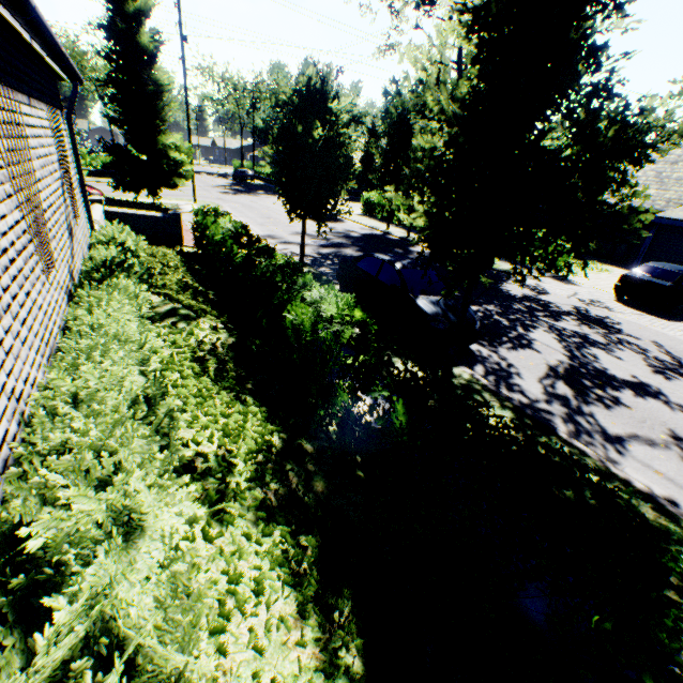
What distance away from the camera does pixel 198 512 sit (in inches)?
96.5

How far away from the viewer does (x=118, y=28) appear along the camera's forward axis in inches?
660

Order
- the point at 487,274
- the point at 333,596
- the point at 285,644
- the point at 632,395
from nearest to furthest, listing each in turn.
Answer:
the point at 285,644 < the point at 333,596 < the point at 632,395 < the point at 487,274

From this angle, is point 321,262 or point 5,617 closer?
point 5,617

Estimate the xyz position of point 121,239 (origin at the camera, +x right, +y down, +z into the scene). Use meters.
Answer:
(-5.16, -2.41, 8.03)

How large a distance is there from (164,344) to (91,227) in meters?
4.83

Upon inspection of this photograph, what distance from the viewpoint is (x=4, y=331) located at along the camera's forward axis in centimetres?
256

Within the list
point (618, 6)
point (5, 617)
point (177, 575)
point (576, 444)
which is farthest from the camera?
point (576, 444)

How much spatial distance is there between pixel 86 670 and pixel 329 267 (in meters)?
13.6

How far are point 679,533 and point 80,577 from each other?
6.44m

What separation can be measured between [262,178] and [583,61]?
5544 centimetres

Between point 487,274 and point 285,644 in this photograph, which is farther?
point 487,274

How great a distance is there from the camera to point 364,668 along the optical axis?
2.64m

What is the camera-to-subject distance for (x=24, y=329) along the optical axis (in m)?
2.96

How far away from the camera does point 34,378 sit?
3025 millimetres

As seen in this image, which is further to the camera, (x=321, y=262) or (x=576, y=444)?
(x=321, y=262)

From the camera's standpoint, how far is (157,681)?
174cm

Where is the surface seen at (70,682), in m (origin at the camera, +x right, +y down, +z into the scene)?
(-1.22, 1.53, 1.54)

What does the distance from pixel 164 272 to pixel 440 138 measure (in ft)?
23.0

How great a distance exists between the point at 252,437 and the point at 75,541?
244cm

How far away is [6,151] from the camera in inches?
124

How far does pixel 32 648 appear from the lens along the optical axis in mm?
1632

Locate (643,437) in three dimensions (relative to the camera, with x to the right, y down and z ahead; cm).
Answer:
(560, 177, 635)
